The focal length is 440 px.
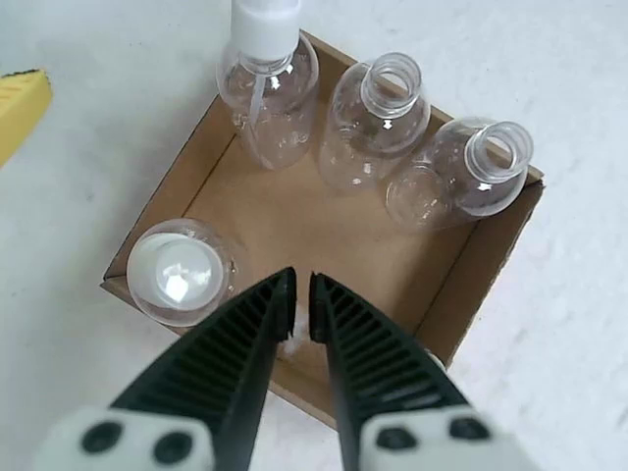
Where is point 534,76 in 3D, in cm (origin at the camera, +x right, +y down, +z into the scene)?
(13.7, -10.4, 28.8)

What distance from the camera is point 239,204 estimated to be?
0.262 meters

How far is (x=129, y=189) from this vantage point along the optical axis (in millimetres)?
257

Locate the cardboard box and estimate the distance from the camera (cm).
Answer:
(481, 265), 24.2 cm

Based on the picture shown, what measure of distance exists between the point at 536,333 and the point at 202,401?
0.238 metres

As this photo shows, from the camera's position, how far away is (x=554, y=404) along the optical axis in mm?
263

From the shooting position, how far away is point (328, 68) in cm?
24.6

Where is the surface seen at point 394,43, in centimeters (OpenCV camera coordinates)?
(4.6, -12.2, 28.1)

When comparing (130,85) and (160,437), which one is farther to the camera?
(130,85)

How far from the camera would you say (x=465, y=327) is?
0.721 ft

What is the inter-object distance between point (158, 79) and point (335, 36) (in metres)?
0.112

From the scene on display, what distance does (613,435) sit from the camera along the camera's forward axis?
0.263 metres

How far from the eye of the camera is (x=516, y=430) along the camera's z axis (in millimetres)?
260

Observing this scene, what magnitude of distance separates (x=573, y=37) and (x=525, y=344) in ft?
0.666

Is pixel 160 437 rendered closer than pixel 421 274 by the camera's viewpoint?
Yes

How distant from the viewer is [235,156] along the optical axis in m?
0.267

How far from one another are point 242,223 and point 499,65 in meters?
0.193
